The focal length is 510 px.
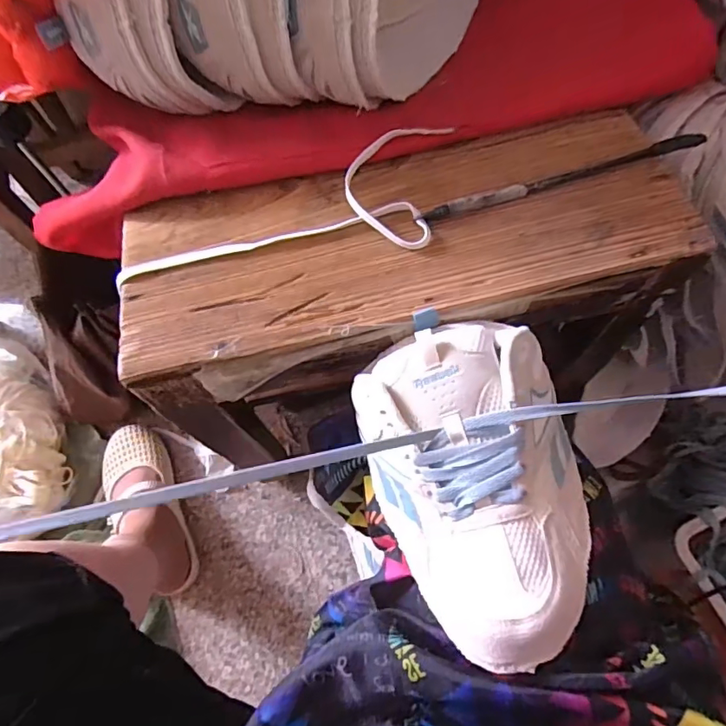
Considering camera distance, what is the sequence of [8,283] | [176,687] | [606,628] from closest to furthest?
1. [606,628]
2. [176,687]
3. [8,283]

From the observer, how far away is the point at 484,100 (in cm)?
42.5

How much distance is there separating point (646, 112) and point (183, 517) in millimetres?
745

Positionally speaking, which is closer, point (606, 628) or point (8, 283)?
point (606, 628)

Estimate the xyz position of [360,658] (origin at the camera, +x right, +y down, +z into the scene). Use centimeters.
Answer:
(-0.1, 17.7, 30.3)

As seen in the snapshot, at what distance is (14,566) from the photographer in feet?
1.010

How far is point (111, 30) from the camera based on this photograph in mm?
346

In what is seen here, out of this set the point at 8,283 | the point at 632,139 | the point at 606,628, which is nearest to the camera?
the point at 606,628

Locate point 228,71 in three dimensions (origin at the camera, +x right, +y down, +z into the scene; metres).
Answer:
(-0.097, -0.211, 0.366)

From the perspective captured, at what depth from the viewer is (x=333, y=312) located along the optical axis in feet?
1.175

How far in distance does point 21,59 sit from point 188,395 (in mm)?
280

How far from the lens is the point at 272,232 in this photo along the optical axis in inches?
15.23

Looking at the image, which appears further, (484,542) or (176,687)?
(176,687)

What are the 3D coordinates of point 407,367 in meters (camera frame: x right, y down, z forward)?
(0.030, 0.003, 0.335)

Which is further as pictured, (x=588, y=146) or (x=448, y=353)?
(x=588, y=146)

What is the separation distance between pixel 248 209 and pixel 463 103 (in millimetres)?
201

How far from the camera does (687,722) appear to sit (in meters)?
0.285

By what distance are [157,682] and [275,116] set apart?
429 millimetres

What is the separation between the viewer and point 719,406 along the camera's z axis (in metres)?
0.723

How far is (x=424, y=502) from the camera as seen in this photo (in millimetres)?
326

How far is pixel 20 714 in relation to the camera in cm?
27.0

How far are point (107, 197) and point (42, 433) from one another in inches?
20.10

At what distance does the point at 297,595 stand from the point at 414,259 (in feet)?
1.794
